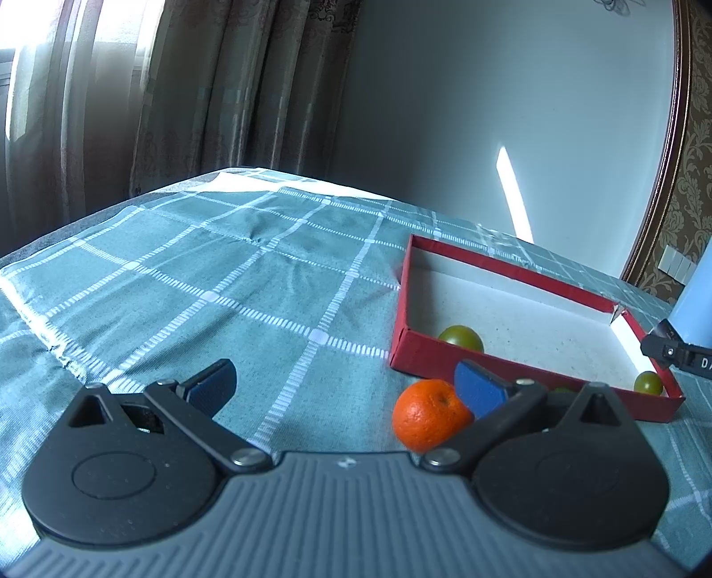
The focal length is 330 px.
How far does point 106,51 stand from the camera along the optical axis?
1.514ft

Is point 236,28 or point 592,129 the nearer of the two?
point 236,28

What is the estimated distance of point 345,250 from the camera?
37.4 cm

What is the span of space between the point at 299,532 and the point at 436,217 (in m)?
0.625

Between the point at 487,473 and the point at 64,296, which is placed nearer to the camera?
the point at 487,473

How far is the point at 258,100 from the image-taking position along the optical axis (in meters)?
0.882

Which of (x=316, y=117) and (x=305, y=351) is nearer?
(x=305, y=351)

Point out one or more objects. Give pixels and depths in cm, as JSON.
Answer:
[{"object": "tray", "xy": [503, 271], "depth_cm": 36.0}, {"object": "orange", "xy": [430, 420], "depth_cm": 15.2}]

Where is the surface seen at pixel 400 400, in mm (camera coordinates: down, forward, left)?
(64, 169, -29)

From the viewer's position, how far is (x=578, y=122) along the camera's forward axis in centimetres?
83.5

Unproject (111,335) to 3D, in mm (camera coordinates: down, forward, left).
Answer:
(35, 175, 154)

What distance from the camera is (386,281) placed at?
1.079 feet

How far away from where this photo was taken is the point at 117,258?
0.258 m

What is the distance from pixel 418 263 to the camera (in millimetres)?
369

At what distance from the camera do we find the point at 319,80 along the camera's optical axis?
41.68 inches

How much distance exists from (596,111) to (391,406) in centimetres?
122.1

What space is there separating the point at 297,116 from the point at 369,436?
46.35 inches

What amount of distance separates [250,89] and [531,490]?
97.9cm
